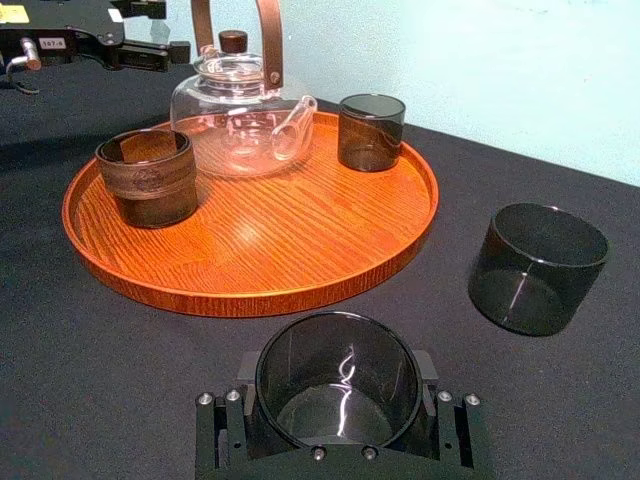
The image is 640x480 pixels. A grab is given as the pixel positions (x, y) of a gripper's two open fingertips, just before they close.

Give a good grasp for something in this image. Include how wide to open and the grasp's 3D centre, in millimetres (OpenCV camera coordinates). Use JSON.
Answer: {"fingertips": [[466, 241], [608, 296]], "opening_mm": 87, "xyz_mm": [135, 14, 252]}

